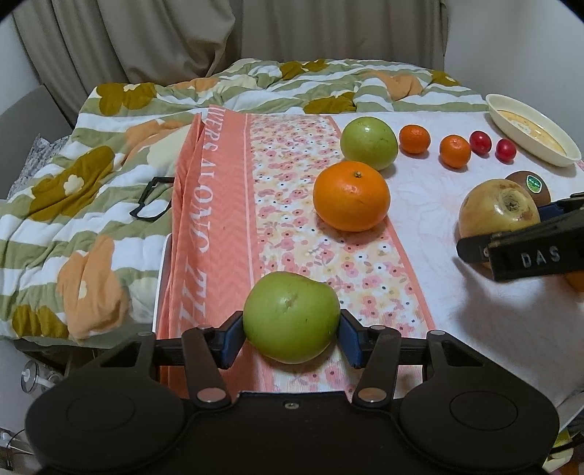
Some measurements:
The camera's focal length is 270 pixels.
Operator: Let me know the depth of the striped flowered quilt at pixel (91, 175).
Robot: 0.633 m
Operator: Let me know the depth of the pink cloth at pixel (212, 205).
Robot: 0.242 m
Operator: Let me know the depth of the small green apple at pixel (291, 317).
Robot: 0.121 m
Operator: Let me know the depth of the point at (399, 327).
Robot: 0.162 m
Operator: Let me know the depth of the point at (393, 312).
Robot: 0.168 m
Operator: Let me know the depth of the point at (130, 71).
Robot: 0.909 m
